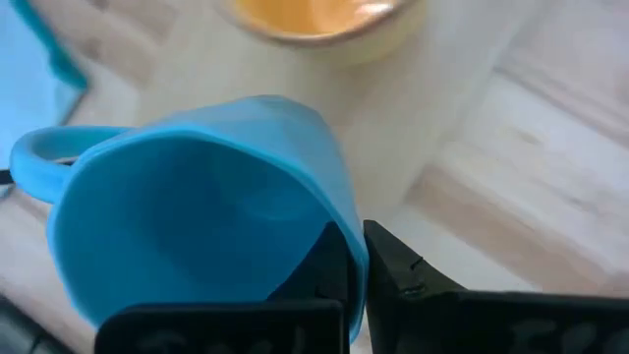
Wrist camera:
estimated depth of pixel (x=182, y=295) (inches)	4
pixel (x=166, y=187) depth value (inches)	5
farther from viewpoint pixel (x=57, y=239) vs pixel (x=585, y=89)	pixel (x=585, y=89)
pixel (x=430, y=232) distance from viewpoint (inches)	10
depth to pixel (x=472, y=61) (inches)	7
